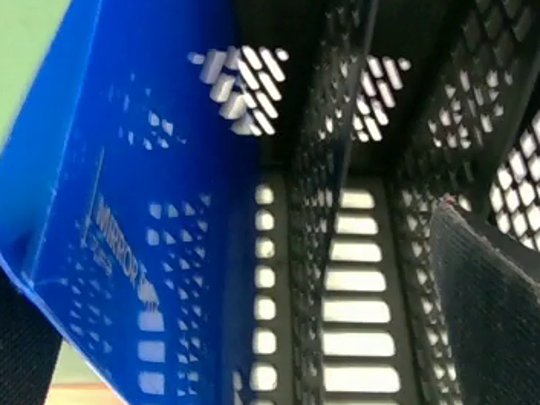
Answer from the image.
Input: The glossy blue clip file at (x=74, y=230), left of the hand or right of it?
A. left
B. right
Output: A
